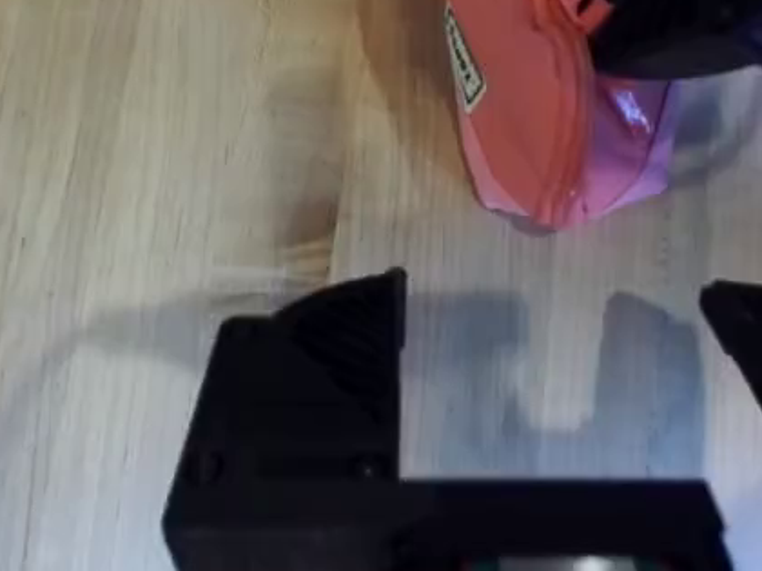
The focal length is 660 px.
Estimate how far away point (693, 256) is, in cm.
28.2
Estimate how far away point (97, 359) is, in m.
0.25
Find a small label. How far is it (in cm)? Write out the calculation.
Pixel: (468, 75)
Endpoints: (447, 4), (476, 103)
Span in the image = √((476 − 447)² + (103 − 4)²) = 103 px
Physical span ≈ 3.5 cm
Depth = focal length × physical span / span in the image = 660 × 3.5 / 103 = 22.4 cm
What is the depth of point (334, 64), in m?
0.28
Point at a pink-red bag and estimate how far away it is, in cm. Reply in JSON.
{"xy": [565, 125], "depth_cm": 22.1}
